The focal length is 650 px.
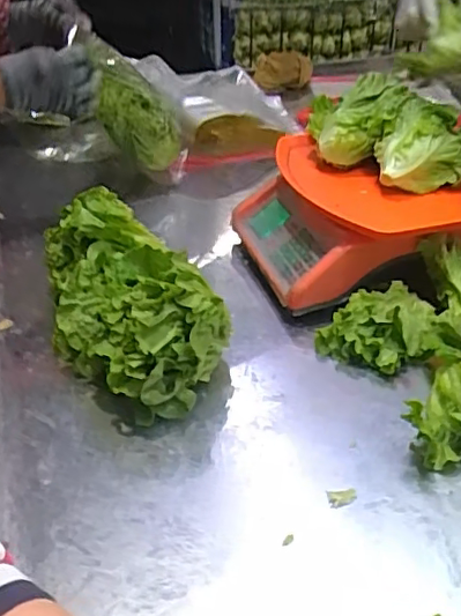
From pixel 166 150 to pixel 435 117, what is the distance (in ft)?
1.478

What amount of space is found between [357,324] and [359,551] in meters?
0.271

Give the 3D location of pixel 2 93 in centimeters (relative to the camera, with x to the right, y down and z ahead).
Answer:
(-29.4, -27.8, 85.9)

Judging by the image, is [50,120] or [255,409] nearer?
[255,409]

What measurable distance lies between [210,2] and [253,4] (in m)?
0.253

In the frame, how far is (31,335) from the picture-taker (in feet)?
2.541

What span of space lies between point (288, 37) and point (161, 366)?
2056 millimetres

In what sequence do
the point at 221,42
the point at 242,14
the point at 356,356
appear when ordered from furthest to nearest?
the point at 221,42 → the point at 242,14 → the point at 356,356

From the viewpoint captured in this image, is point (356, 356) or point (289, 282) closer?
point (356, 356)

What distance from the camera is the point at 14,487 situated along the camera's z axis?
0.592 m

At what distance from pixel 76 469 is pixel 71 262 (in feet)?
0.851

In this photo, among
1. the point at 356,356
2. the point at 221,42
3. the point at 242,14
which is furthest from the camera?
the point at 221,42

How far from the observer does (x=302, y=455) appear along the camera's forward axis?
625 millimetres

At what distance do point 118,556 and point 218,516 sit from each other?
8.9cm

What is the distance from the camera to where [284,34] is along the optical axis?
235.8 centimetres

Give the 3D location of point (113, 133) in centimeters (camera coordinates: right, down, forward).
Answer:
(-18.7, -27.9, 105.6)

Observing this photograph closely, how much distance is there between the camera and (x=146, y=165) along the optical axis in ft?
3.521

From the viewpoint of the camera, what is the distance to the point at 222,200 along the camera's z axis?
42.86 inches

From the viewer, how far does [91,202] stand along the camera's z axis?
806mm

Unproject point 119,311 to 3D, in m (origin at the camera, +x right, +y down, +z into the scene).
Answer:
(-0.114, 0.004, 0.675)

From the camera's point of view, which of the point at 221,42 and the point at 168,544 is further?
the point at 221,42

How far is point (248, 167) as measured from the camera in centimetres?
122.6

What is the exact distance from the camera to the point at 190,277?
0.691 m
